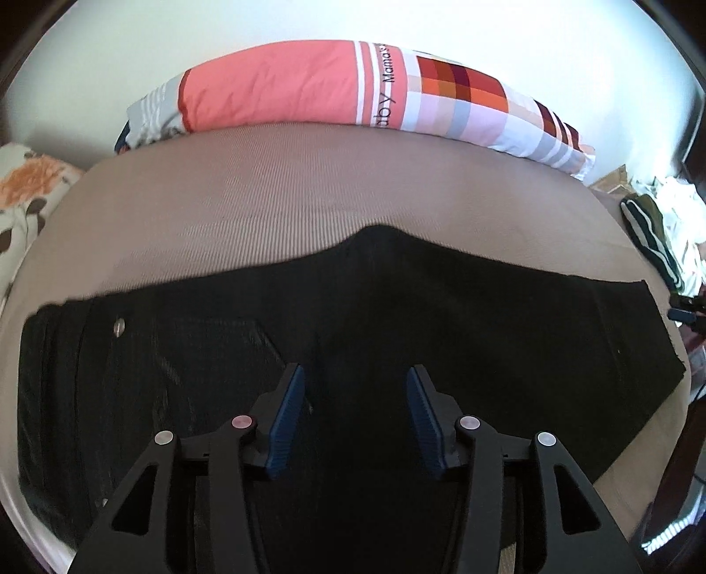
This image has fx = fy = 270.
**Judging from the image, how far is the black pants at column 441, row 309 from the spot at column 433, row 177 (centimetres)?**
20.8 centimeters

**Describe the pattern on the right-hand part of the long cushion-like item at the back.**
It has a checked pattern of overlapping coloured bands and blocks.

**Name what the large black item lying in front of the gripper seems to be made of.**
Woven fabric

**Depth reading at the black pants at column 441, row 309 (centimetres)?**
18.5 centimeters

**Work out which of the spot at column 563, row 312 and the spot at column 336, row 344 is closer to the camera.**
the spot at column 336, row 344

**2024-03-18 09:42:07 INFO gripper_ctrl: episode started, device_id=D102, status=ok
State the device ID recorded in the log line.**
D102

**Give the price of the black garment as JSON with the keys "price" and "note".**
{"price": null, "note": "The price can't be told from the photo."}

